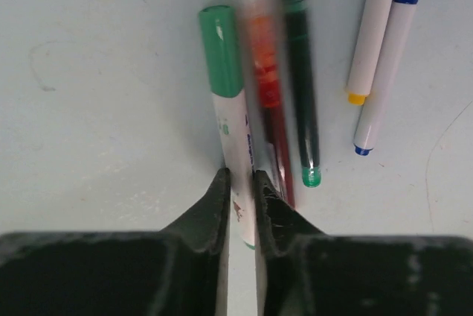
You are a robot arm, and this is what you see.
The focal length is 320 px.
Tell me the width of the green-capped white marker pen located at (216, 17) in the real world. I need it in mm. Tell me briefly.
Probably around 12 millimetres.

